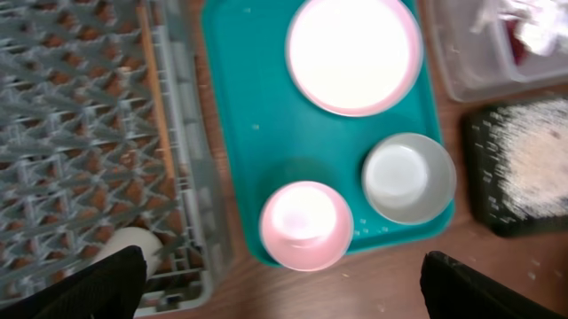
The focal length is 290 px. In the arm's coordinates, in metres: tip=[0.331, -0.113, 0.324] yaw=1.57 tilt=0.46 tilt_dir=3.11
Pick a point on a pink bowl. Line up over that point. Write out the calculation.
Pink bowl: at (306, 218)
Spot straight below the gripper: (280, 183)
Offset right in the image: about 0.037 m
Offset up in the image: about -0.046 m
Image right, in the arm's axes = (cos(yaw), sin(yaw)) = (cos(1.57), sin(1.57)) = (0.001, 1.000)
Image up, in the arm's axes = (-sin(yaw), cos(yaw)) = (-1.000, 0.001)
Move = offset right * image right + offset up * image up = 0.037 * (0.001, 1.000) + (-0.046) * (-1.000, 0.001) = (0.046, 0.037) m
New position = tip + move = (0.331, -0.113) + (0.046, 0.037) = (0.377, -0.076) m
Length of the move = sqrt(0.046^2 + 0.037^2) = 0.059 m
Lined up to begin with (within 0.02 m)? 0.059 >= 0.02, so no
